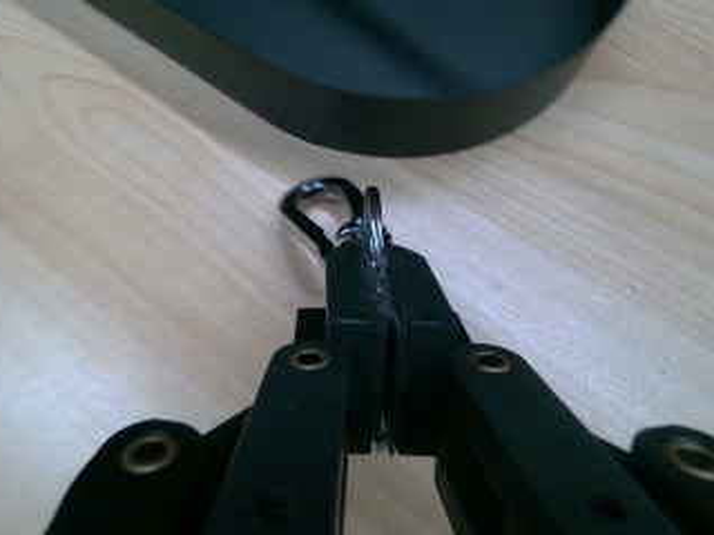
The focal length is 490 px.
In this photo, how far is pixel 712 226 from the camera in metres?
0.156

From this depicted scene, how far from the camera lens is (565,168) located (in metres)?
0.160

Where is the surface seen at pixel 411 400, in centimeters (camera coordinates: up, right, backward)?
(-2.2, 0.9, -8.2)

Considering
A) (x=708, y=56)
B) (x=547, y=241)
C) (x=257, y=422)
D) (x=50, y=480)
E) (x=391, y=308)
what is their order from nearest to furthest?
(x=257, y=422)
(x=391, y=308)
(x=50, y=480)
(x=547, y=241)
(x=708, y=56)

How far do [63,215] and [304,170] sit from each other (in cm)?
7.6

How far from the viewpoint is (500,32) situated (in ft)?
0.574

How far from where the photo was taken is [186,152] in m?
0.154

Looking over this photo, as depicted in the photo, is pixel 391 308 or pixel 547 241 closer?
pixel 391 308

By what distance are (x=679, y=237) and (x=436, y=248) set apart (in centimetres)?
7.6

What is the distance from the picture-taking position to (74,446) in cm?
12.2

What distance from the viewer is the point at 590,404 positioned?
135 mm

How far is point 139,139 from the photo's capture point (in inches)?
6.09

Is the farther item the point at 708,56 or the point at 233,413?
the point at 708,56

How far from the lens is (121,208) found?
0.146m

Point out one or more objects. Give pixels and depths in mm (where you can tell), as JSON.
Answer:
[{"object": "small silver clip", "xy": [313, 208], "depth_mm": 150}, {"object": "black oval tray", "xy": [384, 119], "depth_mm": 137}, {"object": "metal key ring", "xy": [371, 215]}]

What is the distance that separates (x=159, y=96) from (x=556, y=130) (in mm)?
134

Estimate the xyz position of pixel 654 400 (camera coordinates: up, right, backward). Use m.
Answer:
(-0.036, 0.081, -0.136)

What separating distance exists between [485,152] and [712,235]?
74 millimetres
